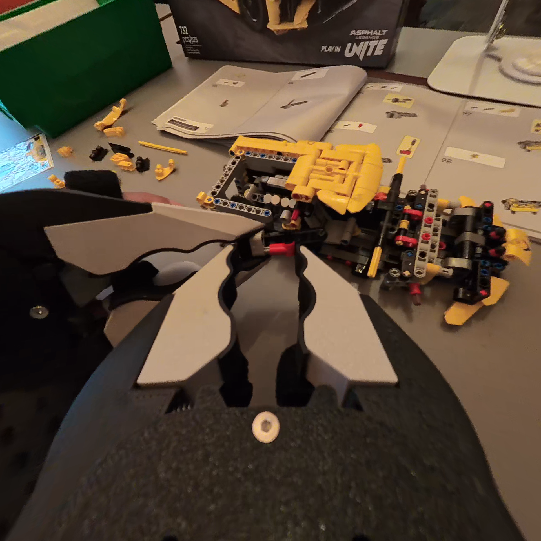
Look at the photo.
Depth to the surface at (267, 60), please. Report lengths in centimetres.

39.7 cm

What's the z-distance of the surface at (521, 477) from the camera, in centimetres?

12.5 cm

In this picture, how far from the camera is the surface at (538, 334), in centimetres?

15.6 cm

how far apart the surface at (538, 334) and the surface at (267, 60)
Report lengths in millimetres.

513 mm

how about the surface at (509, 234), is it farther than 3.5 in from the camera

yes

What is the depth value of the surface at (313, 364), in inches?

2.7 in

